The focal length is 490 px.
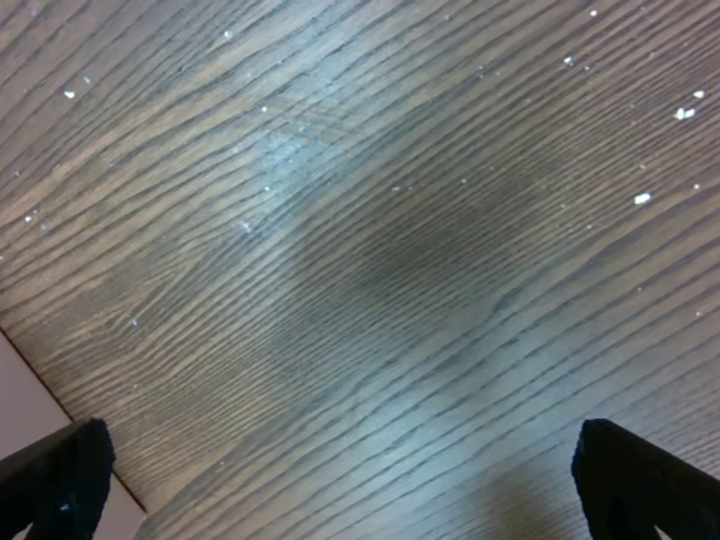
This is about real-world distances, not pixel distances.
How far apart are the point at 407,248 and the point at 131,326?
14.5 centimetres

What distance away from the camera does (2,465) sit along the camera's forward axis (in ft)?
0.230

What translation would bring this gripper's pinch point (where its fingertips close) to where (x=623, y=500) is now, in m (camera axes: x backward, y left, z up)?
(0.014, -0.048, -0.003)

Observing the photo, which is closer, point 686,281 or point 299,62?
point 299,62

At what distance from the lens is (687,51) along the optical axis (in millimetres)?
207

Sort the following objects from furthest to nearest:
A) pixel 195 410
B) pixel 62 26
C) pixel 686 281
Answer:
1. pixel 195 410
2. pixel 686 281
3. pixel 62 26

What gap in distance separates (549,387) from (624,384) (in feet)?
0.119

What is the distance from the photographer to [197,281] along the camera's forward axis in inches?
9.31

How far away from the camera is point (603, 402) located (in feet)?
0.816

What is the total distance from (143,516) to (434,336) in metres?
0.195

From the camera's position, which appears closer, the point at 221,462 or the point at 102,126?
the point at 102,126

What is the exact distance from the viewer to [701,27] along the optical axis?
204 mm

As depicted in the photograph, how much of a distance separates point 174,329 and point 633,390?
9.13 inches

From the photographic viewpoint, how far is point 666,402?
248mm

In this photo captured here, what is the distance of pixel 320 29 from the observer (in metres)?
0.207

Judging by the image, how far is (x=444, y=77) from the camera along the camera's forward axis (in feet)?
0.692

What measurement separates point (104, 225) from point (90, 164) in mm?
30

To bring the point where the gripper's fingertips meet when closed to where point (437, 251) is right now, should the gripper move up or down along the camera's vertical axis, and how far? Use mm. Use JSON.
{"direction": "up", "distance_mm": 43}

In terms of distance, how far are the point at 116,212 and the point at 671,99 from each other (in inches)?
10.01

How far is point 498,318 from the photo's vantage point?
0.783ft

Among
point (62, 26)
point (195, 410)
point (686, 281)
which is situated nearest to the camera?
point (62, 26)

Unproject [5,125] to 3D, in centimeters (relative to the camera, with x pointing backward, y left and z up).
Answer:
(-21.9, 16.7, 6.8)

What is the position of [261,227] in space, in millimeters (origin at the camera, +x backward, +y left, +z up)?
(-229, 47, 20)

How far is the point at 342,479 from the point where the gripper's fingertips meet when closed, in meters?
0.187

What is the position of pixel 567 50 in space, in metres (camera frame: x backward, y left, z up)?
(-0.207, -0.087, 0.092)

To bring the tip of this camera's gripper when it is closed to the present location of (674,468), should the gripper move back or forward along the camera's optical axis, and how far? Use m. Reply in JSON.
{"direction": "back", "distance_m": 0.023}

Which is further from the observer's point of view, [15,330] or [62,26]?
[15,330]
